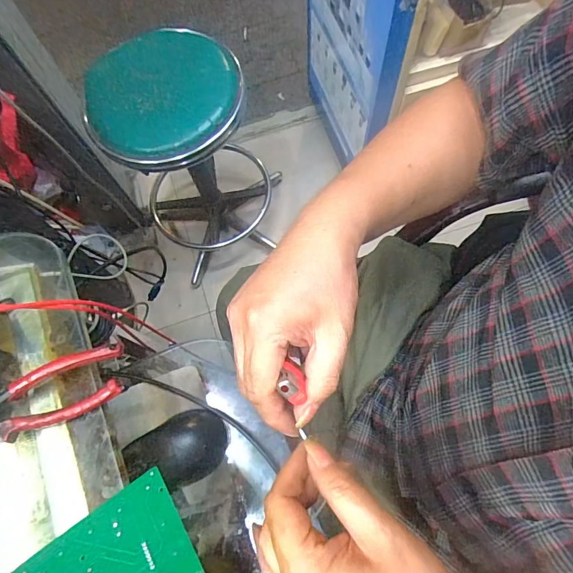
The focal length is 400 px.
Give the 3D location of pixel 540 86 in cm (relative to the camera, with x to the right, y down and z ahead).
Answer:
(16.5, -13.0, 25.8)

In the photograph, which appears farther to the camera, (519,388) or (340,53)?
(340,53)

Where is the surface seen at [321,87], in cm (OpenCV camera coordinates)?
(12.1, -68.3, 138.1)

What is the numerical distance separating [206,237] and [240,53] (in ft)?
3.608

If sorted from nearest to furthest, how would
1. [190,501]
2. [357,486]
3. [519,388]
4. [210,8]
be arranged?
[357,486] → [519,388] → [190,501] → [210,8]

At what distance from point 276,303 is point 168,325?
1.034 m

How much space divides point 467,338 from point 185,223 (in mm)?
1135

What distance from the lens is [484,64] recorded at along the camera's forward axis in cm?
31.0

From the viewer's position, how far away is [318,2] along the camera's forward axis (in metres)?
1.083

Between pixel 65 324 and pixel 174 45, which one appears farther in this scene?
pixel 174 45

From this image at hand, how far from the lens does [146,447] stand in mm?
384

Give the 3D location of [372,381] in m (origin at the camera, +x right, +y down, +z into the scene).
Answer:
(0.103, 0.113, 0.468)

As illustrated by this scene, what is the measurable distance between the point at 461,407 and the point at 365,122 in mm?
857

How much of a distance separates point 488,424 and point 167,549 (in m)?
0.239

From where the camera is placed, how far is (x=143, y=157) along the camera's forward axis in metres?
0.774

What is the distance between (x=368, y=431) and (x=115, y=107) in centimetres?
77.3

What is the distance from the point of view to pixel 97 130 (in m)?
0.802

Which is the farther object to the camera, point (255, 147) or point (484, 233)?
point (255, 147)

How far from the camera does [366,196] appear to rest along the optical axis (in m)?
0.296

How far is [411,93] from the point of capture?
811mm

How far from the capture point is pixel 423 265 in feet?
1.714

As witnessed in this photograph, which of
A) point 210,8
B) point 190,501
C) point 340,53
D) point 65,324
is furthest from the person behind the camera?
point 210,8

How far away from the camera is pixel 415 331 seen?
1.576ft
